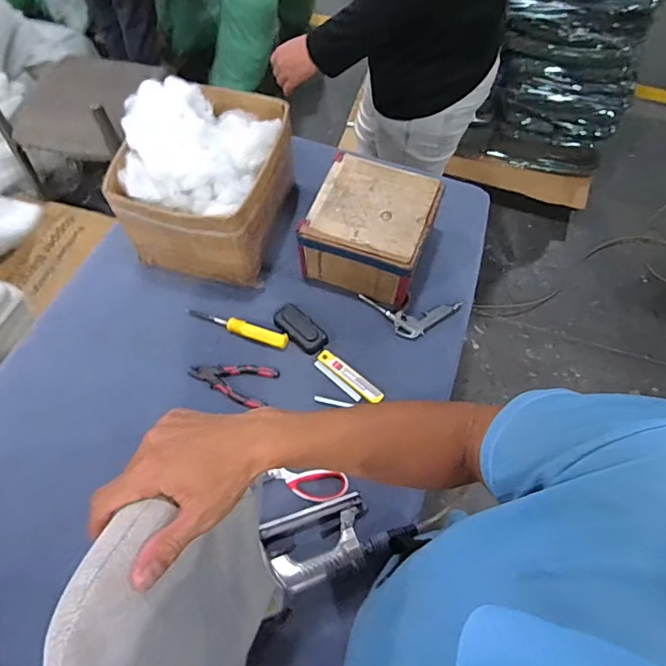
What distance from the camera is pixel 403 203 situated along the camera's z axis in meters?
0.847

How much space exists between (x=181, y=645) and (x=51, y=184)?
82.73 inches

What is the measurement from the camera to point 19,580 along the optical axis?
68.1 cm

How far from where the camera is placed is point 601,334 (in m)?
1.701

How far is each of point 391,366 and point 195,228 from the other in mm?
415

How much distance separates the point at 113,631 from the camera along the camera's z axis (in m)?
0.281

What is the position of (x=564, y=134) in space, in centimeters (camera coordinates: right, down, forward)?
(96.2, -82.7, 192.1)

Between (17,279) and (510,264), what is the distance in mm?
1894

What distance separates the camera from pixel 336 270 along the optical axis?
86.1 cm

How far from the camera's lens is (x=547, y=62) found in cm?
172.9

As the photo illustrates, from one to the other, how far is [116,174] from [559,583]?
858 millimetres

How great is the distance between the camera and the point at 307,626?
63.1 cm

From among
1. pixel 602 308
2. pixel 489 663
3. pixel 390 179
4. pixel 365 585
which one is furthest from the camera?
pixel 602 308

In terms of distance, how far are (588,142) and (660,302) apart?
73.1 cm

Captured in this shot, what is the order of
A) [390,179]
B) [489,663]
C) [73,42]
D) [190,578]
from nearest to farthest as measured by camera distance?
[489,663]
[190,578]
[390,179]
[73,42]

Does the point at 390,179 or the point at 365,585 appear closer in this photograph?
the point at 365,585

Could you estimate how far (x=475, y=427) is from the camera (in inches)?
16.89

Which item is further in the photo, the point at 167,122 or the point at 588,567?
the point at 167,122

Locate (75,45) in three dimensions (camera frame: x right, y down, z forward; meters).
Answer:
(-1.134, -1.267, 2.038)

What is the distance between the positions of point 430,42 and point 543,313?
3.742ft

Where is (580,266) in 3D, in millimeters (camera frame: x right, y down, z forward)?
(1013, -273, 1892)

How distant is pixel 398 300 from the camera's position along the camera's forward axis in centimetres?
86.4

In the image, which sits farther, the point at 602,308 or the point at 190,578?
the point at 602,308
